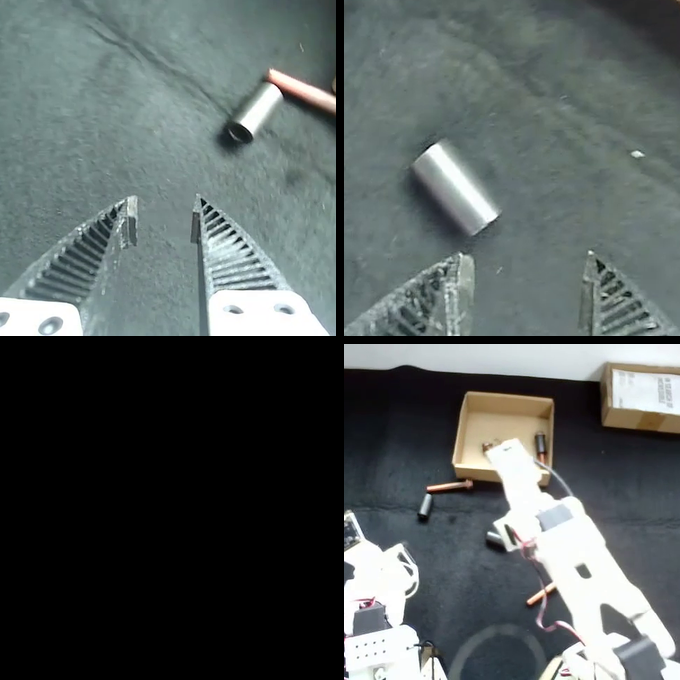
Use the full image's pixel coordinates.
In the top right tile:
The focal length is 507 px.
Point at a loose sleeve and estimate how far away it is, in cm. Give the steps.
Location: (456, 188)
Edges: (425, 151), (486, 225)
Apparent size = √((486 - 425)² + (225 - 151)²) = 96 px
Actual size ≈ 3.6 cm
Depth = focal length · actual size / apparent size = 507 · 3.6 / 96 = 19.0 cm
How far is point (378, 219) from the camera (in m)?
0.20
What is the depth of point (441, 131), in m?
0.20
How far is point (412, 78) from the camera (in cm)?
19.8
